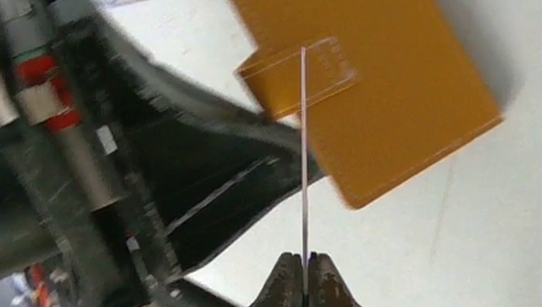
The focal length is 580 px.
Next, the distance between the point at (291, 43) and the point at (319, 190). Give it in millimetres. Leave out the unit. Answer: 118
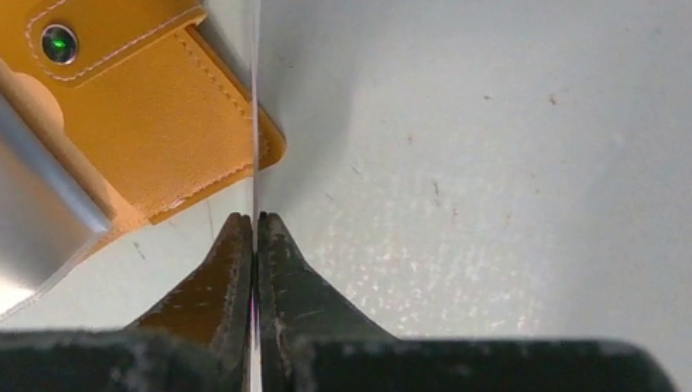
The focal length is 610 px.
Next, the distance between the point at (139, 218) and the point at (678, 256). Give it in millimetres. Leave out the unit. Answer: 146
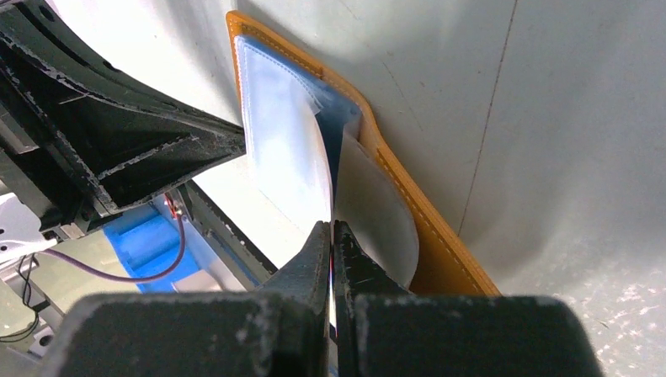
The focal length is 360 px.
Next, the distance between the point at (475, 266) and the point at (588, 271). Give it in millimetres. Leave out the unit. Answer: 30
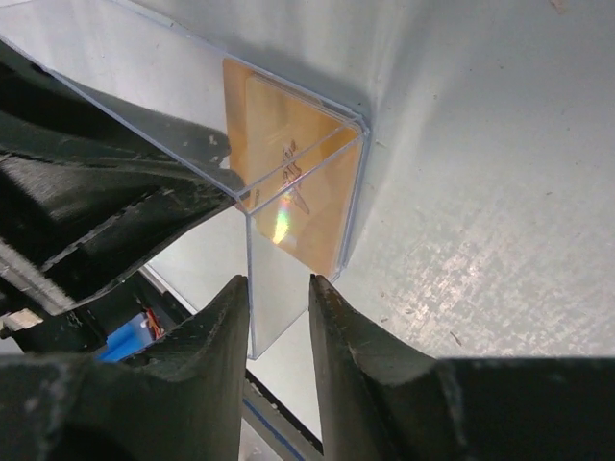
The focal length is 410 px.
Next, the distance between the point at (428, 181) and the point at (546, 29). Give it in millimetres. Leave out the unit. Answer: 56
